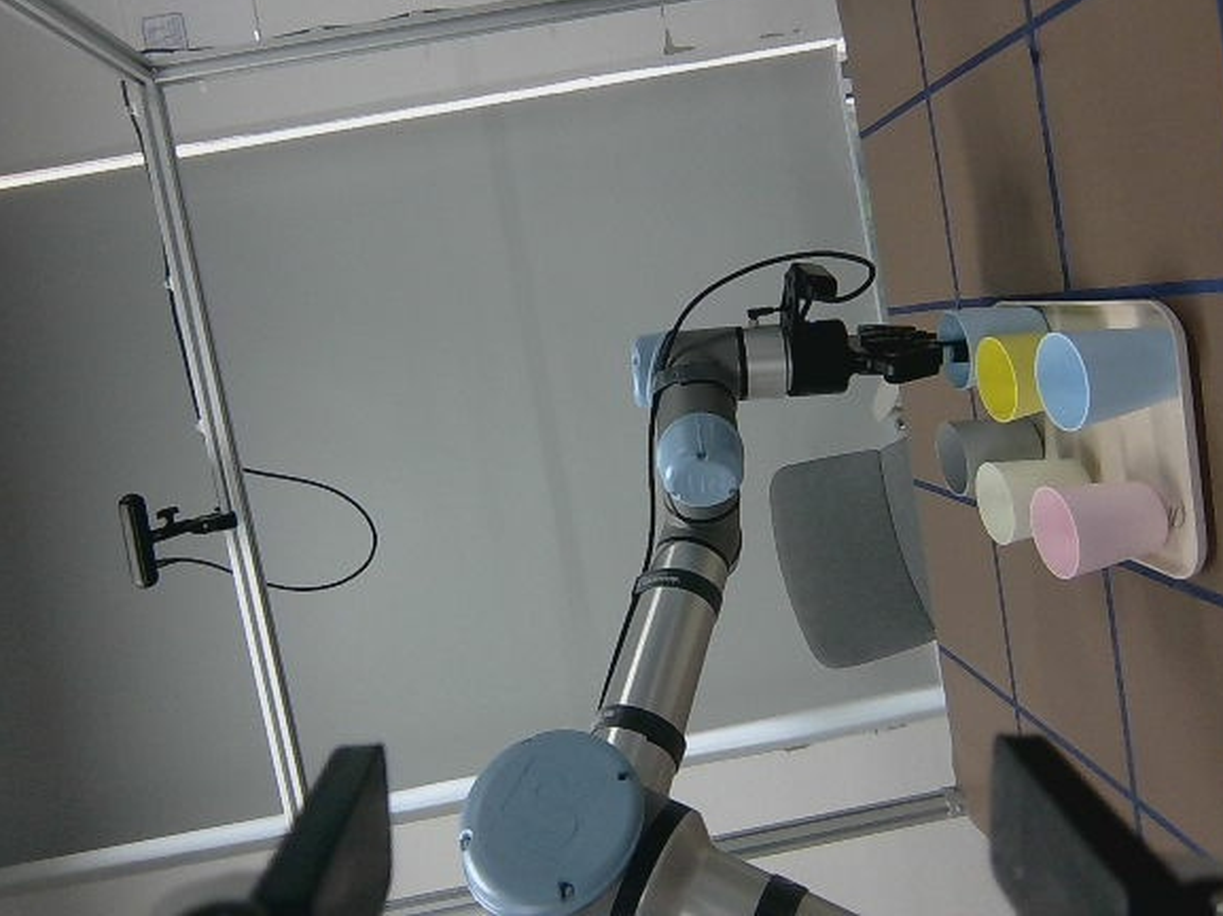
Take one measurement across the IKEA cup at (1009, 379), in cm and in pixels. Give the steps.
True size: about 7.4 cm
Endpoints: (1009, 336), (1009, 420)
Size in the image = 420 - 336 = 84 px
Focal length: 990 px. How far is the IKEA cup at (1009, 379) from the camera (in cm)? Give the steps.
Depth = focal length * true size / size in the image = 990 * 7.4 / 84 = 87.2 cm
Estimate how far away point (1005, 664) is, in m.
1.166
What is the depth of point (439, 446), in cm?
251.9
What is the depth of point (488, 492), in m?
2.530
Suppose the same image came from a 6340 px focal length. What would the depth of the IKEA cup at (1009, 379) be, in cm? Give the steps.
Depth = focal length * true size / size in the image = 6340 * 7.4 / 84 = 558.5 cm
